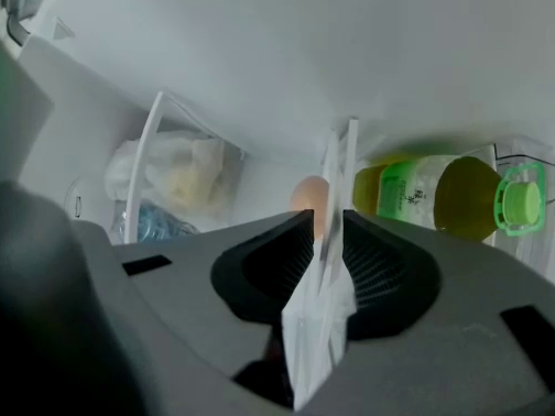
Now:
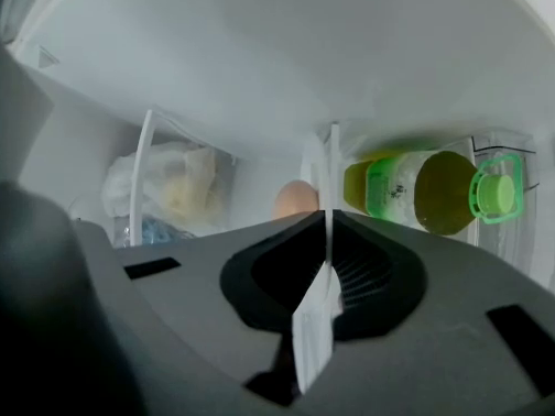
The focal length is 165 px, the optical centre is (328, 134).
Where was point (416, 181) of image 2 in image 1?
[437, 186]
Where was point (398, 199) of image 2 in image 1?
[415, 205]
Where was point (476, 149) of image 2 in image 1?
[498, 157]
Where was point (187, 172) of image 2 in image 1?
[194, 162]
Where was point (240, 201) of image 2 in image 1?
[245, 198]
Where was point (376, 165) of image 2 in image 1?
[391, 169]
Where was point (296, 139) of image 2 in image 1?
[310, 135]
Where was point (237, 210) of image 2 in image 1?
[241, 206]
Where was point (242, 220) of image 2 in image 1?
[246, 217]
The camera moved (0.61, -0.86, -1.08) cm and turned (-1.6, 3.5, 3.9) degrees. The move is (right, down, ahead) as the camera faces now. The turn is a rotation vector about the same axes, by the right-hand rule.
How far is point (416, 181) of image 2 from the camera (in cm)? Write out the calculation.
Match in image 1: (437, 186)
Lens distortion: too large to triangulate
Depth: about 13.8 cm
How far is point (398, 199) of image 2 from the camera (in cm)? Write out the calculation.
Match in image 1: (415, 205)
Lens distortion: too large to triangulate
Depth: about 14.9 cm
